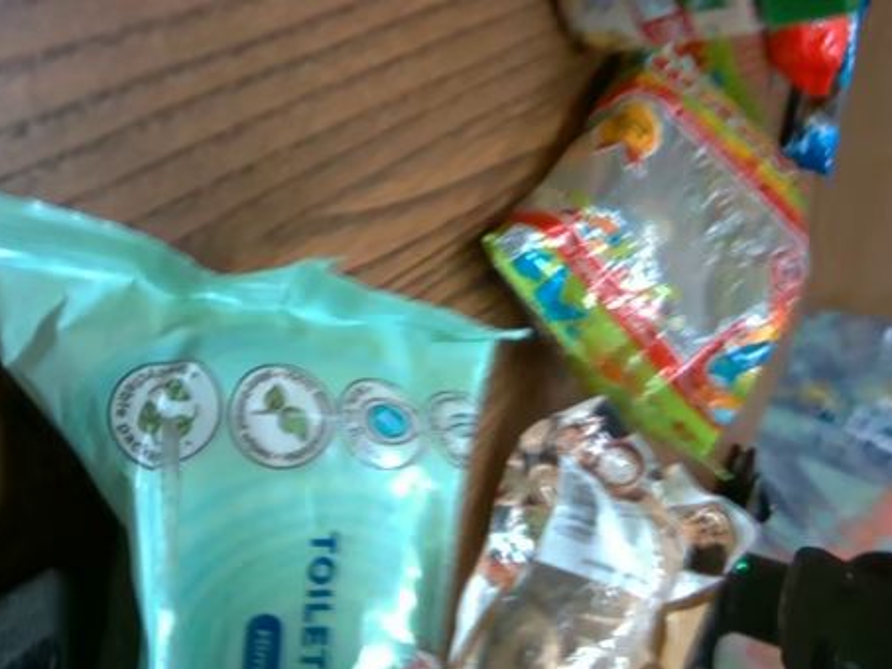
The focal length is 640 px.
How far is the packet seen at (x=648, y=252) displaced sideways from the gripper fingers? right 7.0 cm
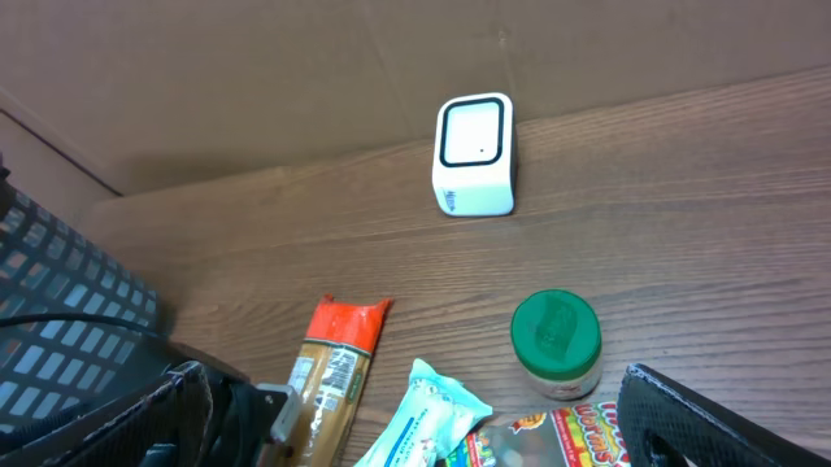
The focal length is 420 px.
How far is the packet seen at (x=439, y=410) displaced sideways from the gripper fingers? right 2.2 cm
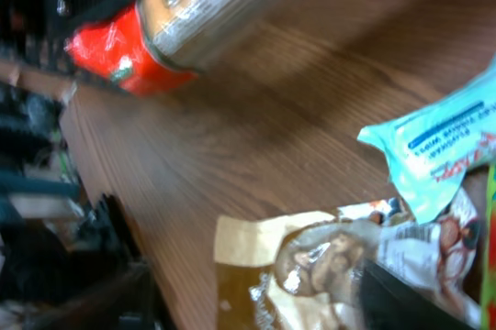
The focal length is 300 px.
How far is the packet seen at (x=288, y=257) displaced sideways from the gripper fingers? right 2.8 cm
